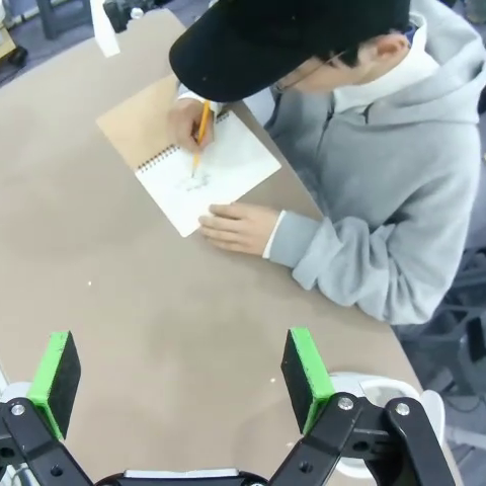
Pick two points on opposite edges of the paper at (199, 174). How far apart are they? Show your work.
Actual span ~ 20.7 cm
Edges: (158, 205), (253, 135)
Apparent span = sqrt((253 - 158)**2 + (205 - 135)**2) = 118 px
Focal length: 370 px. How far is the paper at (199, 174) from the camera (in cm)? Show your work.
Distance = focal length * actual span / apparent span = 370 * 20.7 / 118 = 64.9 cm
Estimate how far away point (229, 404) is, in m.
0.53
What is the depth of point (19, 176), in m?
0.61
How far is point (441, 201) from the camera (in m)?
0.41
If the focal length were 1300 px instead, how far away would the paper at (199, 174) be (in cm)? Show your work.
Distance = focal length * actual span / apparent span = 1300 * 20.7 / 118 = 228.1 cm
